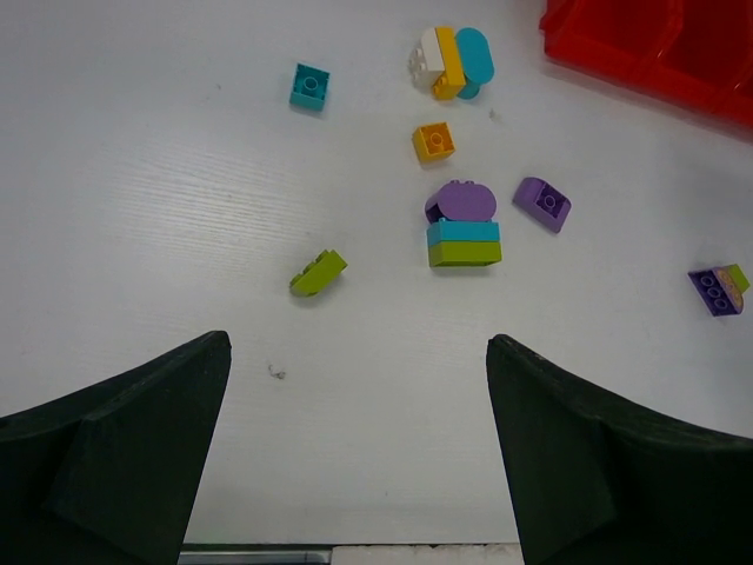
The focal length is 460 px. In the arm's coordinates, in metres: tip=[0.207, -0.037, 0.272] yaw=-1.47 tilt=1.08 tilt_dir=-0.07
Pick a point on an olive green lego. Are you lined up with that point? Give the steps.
Olive green lego: at (327, 265)
Spot straight below the gripper: (275, 357)
Error right in the picture ≈ 0.038 m
Error up in the picture ≈ 0.078 m
Picture right, in the arm's axes = (cos(yaw), sin(yaw)) = (cos(-1.47), sin(-1.47)) = (0.101, -0.995)
Picture up, in the arm's axes = (-sin(yaw), cos(yaw)) = (0.995, 0.101)
Move = error right × picture right + error up × picture up = 0.038 × (0.101, -0.995) + 0.078 × (0.995, 0.101) = (0.081, -0.030) m
Goal = tip + move = (0.207, -0.037) + (0.081, -0.030) = (0.288, -0.067) m
Length of the move = √(0.081² + (-0.030)²) = 0.086 m
Lined up (within 0.02 m)? 0.086 ≥ 0.02, so no
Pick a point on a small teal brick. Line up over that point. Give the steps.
Small teal brick: at (445, 230)
Spot straight below the gripper: (275, 357)
Error right in the picture ≈ 0.149 m
Error up in the picture ≈ 0.119 m
Picture right, in the arm's axes = (cos(yaw), sin(yaw)) = (cos(-1.47), sin(-1.47)) = (0.101, -0.995)
Picture up, in the arm's axes = (-sin(yaw), cos(yaw)) = (0.995, 0.101)
Move = error right × picture right + error up × picture up = 0.149 × (0.101, -0.995) + 0.119 × (0.995, 0.101) = (0.133, -0.136) m
Goal = tip + move = (0.207, -0.037) + (0.133, -0.136) = (0.340, -0.173) m
Length of the move = √(0.133² + (-0.136)²) = 0.190 m
Already lined up (within 0.02 m)? 0.190 ≥ 0.02, so no
